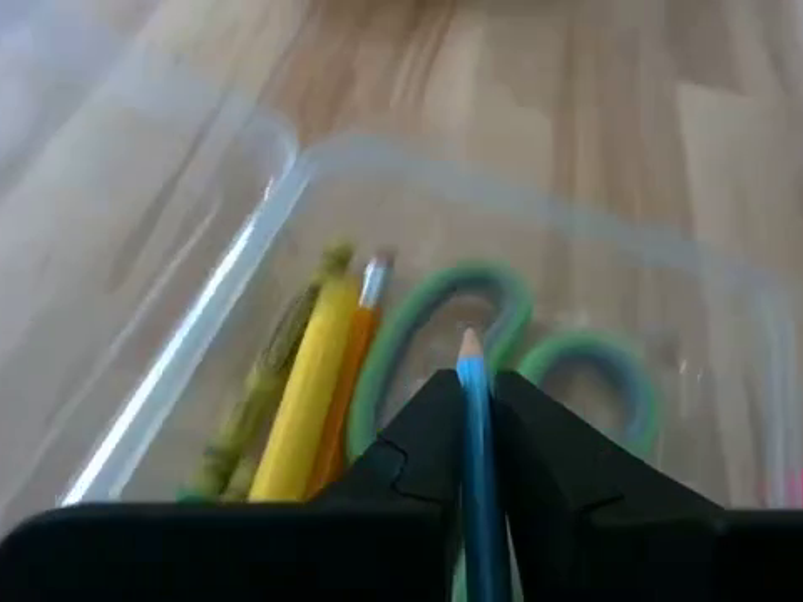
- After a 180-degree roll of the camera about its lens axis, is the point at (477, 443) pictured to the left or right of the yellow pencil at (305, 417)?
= left
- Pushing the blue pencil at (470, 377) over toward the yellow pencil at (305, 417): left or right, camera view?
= left
